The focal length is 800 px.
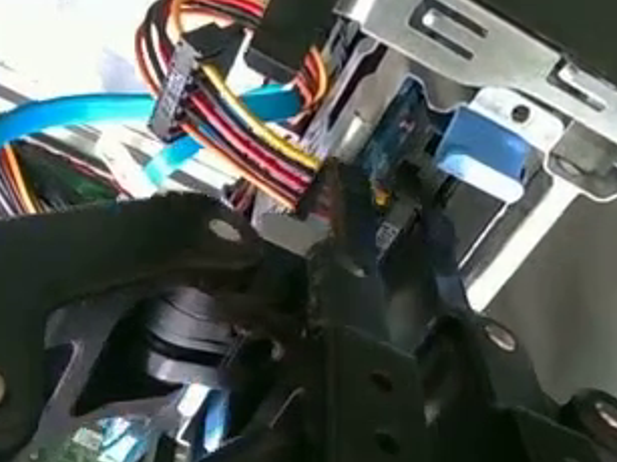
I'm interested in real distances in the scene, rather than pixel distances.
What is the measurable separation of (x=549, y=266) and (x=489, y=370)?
0.529 ft

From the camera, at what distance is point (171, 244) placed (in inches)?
4.11

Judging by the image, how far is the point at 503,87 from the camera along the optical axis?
0.136m

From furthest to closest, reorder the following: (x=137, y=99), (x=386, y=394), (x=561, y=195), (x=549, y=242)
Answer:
(x=549, y=242)
(x=137, y=99)
(x=561, y=195)
(x=386, y=394)

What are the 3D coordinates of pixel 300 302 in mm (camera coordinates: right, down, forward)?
(-1, 10, 114)

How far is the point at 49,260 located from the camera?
89mm

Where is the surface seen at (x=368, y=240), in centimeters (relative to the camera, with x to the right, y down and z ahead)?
(1.0, 0.2, 13.4)

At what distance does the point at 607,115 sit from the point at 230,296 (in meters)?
0.068

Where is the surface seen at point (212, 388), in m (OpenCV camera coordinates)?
(-0.013, 0.022, 0.110)

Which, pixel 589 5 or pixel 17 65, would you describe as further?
pixel 17 65

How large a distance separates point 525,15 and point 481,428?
5.9 cm

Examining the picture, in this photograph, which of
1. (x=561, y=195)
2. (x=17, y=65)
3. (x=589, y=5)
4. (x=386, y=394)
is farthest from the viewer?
(x=17, y=65)

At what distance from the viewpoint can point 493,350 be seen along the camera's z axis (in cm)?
12.0

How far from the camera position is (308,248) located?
0.127m

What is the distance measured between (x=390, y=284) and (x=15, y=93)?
214mm

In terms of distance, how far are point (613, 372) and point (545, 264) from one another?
3.36 inches

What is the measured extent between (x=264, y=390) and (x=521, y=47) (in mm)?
65

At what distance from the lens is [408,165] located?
153mm

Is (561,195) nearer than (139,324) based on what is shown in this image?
No

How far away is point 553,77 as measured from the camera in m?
0.125

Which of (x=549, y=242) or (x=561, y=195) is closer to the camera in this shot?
(x=561, y=195)

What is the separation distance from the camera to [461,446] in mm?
107

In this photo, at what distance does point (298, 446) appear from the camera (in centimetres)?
8.5
